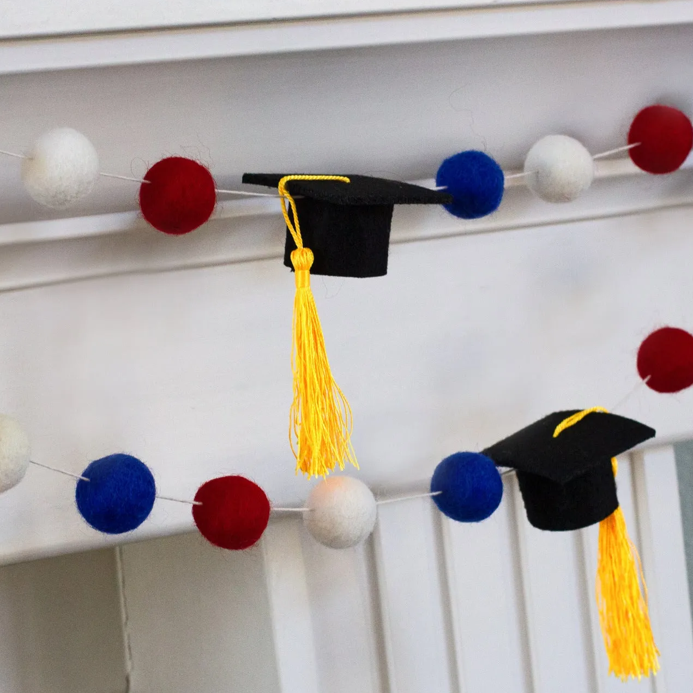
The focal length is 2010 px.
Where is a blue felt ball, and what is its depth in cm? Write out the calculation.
Location: (116, 493)
Edge pixels: (89, 524), (142, 463)
Size in the image = √((142 - 89)² + (524 - 463)²) = 81 px
True size ≈ 2.6 cm
Distance from the camera = focal length × true size / size in the image = 2010 × 2.6 / 81 = 64.5 cm
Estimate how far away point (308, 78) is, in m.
0.652
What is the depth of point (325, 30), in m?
0.635
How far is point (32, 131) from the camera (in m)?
0.626
